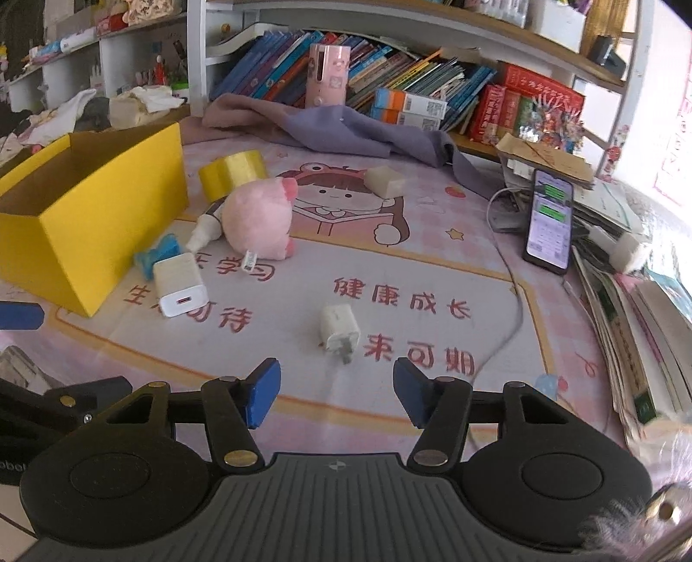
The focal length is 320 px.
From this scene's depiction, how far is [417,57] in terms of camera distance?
530mm

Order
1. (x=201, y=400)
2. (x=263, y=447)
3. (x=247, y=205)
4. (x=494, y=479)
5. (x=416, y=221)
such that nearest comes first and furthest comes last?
(x=494, y=479), (x=201, y=400), (x=263, y=447), (x=247, y=205), (x=416, y=221)

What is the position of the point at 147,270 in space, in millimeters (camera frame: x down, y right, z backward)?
(-17, -187, -282)

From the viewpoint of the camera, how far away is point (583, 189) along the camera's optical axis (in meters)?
0.391

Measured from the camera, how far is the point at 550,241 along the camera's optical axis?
0.370 metres

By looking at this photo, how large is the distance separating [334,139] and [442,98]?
0.281m

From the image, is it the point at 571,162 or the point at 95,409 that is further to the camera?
the point at 571,162

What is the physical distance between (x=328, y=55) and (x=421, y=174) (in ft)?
0.966

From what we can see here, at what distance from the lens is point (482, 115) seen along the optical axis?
57.9 centimetres

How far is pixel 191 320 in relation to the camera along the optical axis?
0.262 metres

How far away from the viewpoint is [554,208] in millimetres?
381

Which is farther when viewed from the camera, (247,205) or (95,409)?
(247,205)

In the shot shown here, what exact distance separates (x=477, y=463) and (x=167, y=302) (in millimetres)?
262

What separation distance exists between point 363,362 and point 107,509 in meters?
0.226

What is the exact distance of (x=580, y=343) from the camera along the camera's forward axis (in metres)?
0.280

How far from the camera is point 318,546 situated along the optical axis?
0.036m

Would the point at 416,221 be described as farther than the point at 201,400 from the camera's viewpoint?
Yes

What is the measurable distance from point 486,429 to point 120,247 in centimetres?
37.2

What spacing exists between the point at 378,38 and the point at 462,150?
0.303 meters

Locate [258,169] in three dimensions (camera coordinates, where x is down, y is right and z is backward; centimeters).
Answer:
(-13.7, -8.9, -35.1)

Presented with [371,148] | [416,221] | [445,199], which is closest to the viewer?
[416,221]

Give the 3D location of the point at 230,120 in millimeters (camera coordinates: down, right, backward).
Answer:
(-329, -205, -549)

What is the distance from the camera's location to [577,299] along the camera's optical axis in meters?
0.328
